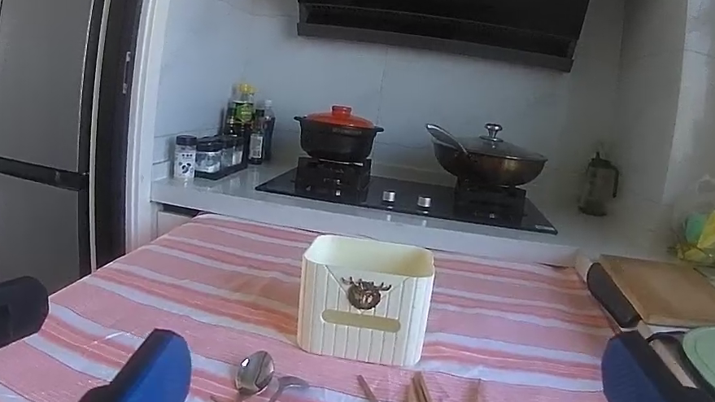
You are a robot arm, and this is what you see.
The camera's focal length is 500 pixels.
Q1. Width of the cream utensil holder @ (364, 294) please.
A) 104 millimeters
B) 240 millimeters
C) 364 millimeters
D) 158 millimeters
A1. D

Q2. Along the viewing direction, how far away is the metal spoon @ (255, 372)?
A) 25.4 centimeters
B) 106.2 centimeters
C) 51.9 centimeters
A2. C

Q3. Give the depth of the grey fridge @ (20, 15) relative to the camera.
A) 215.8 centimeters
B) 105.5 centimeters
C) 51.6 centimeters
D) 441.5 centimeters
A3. B

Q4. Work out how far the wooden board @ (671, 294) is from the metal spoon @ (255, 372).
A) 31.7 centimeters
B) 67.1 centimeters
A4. B

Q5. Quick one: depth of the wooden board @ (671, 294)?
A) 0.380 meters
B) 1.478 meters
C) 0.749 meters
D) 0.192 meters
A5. C

